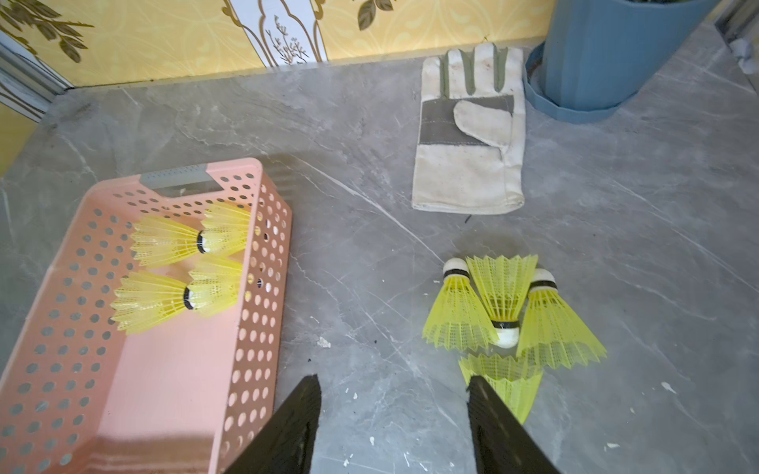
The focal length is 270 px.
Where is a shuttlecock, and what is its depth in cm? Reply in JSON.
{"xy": [502, 275], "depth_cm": 22.9}
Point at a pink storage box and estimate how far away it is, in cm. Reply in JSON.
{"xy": [159, 400], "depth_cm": 28.3}
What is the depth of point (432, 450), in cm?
23.3
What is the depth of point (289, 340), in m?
0.285
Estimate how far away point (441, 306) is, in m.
0.237
